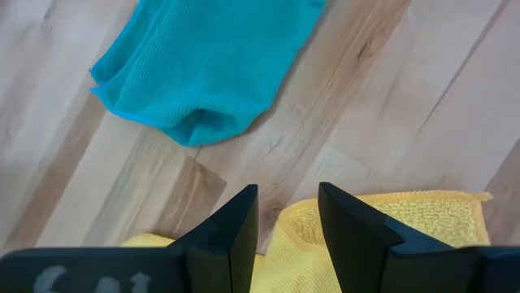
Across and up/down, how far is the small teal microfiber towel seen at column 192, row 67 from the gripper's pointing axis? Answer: left: 0.06 meters and up: 0.05 meters
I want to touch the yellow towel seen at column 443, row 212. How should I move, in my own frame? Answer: right: 0.09 meters, down: 0.03 meters and forward: 0.03 meters
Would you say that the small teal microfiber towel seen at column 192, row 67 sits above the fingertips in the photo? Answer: yes
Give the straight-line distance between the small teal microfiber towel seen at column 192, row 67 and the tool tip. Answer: about 0.13 meters
